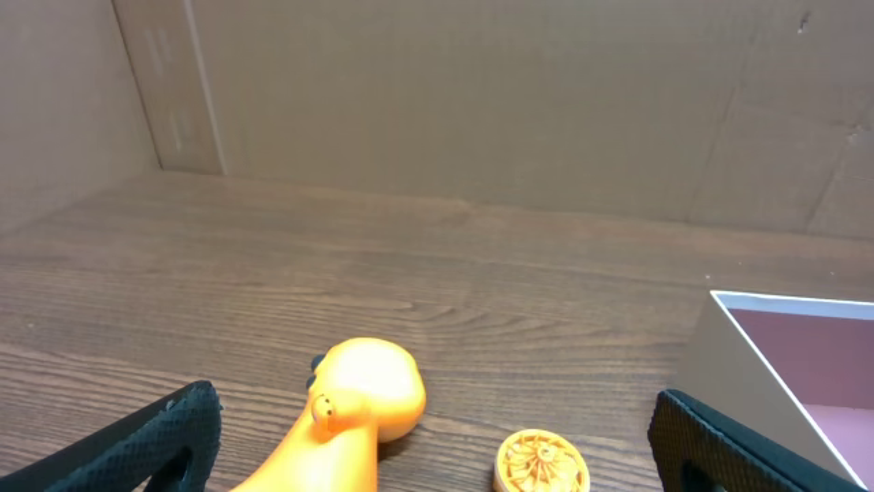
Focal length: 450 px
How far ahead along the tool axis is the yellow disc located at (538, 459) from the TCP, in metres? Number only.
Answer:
0.100
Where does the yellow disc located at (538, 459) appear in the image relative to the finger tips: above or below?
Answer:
below
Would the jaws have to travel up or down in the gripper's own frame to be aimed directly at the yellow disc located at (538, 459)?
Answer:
down
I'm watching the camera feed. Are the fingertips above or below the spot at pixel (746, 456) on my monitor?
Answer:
above
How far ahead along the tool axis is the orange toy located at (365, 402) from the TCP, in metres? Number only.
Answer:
0.102
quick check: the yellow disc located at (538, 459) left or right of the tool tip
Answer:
right
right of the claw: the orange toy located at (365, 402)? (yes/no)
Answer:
no
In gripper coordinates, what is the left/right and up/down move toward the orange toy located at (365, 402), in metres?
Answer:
left: 0.038, then down: 0.102
